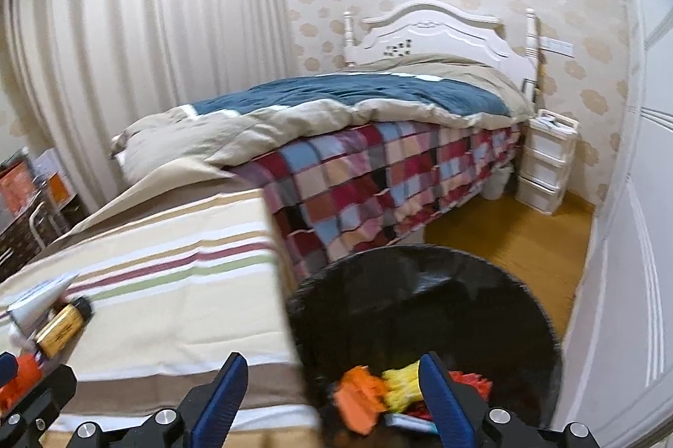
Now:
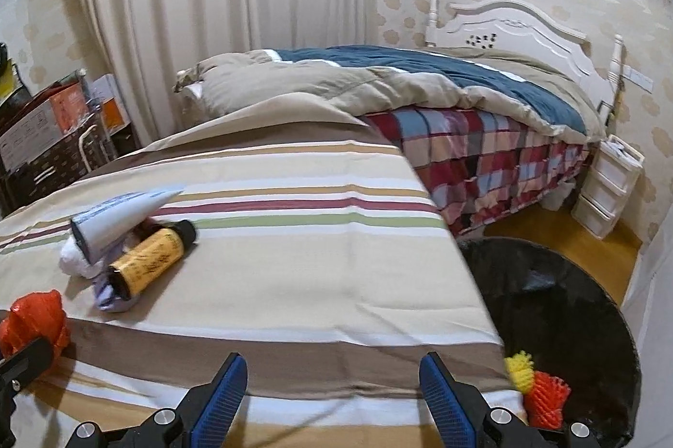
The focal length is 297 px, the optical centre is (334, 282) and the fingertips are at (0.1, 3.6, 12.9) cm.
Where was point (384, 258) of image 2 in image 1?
[205, 302]
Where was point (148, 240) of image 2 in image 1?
[57, 315]
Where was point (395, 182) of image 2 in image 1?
[240, 228]
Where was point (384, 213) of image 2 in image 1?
[220, 261]
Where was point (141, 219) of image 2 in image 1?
[54, 299]
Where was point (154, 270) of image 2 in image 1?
[61, 337]
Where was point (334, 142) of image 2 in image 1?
[202, 200]
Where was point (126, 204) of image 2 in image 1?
[42, 290]
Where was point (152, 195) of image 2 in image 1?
[59, 280]
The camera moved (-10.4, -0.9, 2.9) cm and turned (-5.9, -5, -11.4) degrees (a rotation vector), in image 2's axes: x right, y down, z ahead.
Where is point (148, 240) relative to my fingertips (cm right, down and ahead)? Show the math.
Same point in image 1: (57, 315)
Lens distortion: too large to triangulate
Depth ~ 15.6 cm
Right of the camera ~ -11.5 cm
Down from the camera ~ -2.6 cm
From the fingertips = (right, down, depth) - fingertips = (-11.5, -2.6, 15.6) - (0.1, 3.6, 12.9) = (-11.6, -6.2, 2.7) cm
Would closing now pinch that exact spot? no
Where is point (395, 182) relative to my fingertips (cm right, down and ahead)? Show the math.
Same point in image 1: (240, 228)
Lens distortion: too large to triangulate
Depth ~ 23.9 cm
Right of the camera ~ 5.2 cm
Down from the camera ~ -8.5 cm
From the fingertips = (right, down, depth) - fingertips = (5.2, -8.5, 23.9) - (0.1, 3.6, 12.9) = (5.1, -12.1, 11.0) cm
Would closing now pinch that exact spot? no
